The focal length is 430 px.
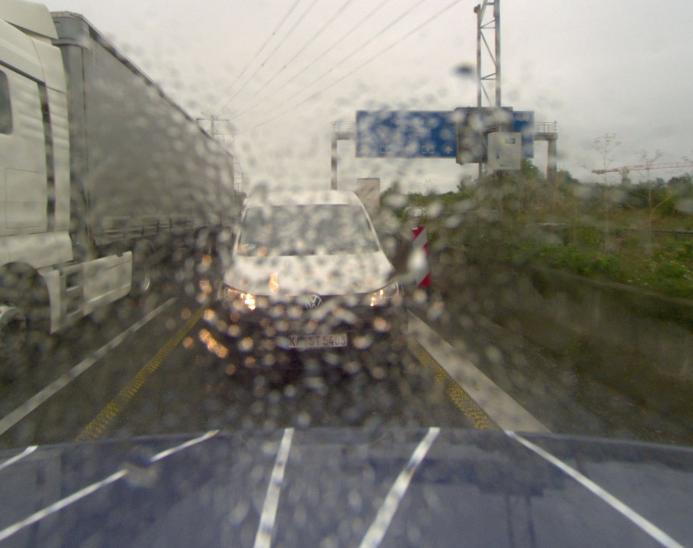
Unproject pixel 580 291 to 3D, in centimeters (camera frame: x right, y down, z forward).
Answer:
(224, 14, 463)

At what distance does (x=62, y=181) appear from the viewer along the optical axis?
173 inches

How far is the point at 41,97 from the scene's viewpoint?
3.96m

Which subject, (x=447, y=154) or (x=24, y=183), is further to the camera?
(x=447, y=154)

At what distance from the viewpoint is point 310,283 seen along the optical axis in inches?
159

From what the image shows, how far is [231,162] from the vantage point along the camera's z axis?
1680 centimetres

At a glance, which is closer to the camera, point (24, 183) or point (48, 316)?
point (24, 183)

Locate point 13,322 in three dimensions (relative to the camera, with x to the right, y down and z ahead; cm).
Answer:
(-315, 47, 377)

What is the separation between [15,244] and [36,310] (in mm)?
802

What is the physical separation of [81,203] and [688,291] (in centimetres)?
633

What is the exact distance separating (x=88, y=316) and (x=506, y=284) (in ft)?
17.3

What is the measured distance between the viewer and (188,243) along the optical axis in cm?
1138

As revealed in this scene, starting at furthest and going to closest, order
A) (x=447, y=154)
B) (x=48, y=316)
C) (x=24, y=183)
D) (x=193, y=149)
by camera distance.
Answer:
(x=447, y=154), (x=193, y=149), (x=48, y=316), (x=24, y=183)

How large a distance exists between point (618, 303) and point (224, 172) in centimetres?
1356

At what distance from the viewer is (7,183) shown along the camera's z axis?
3500 millimetres

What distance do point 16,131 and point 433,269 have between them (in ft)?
22.1

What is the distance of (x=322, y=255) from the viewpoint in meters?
5.31

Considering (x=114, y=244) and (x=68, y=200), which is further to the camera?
(x=114, y=244)

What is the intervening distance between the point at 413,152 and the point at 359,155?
4846 millimetres

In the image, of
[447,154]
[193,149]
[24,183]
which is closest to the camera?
[24,183]

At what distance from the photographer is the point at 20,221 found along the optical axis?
372cm

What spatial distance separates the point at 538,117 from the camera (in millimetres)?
39875

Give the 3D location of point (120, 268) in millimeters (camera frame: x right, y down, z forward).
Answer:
(-3407, -71, 6086)
